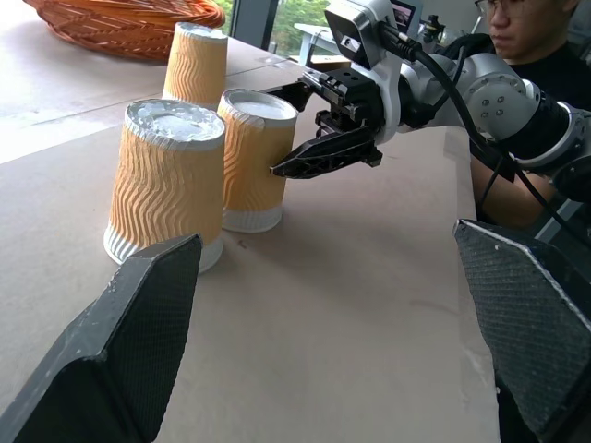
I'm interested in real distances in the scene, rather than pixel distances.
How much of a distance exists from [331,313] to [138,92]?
320 millimetres

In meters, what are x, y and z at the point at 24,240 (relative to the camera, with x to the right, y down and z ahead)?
(-0.155, 0.010, 0.205)

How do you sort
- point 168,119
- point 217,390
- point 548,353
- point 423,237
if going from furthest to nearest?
point 423,237 → point 168,119 → point 217,390 → point 548,353

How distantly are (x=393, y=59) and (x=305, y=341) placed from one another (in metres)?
0.203

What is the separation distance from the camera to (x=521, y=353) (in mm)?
74

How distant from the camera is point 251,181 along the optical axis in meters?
0.254

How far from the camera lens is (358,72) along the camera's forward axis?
27.7 cm

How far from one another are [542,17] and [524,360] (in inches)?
35.75

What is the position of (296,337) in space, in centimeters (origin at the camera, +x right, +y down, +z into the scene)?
(0.1, 6.5, 20.6)

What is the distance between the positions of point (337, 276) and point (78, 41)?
1.459 ft

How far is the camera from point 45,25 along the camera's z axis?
49.3cm

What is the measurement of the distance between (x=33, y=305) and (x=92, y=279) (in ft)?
0.097

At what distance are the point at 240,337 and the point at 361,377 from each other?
7.0cm

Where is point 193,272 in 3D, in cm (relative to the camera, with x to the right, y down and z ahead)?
(-2.7, 1.3, 9.5)

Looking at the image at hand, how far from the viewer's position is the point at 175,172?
0.614 feet

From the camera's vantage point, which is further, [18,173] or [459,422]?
[18,173]

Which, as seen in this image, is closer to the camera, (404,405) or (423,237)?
(404,405)

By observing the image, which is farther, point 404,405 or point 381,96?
point 381,96

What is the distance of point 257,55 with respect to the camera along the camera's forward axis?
67.1 centimetres

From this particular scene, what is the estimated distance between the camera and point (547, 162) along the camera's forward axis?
32.9 cm

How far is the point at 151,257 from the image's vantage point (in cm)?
7.5

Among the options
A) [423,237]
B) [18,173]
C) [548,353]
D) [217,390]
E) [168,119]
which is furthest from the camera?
[423,237]

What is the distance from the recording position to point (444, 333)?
0.241 m
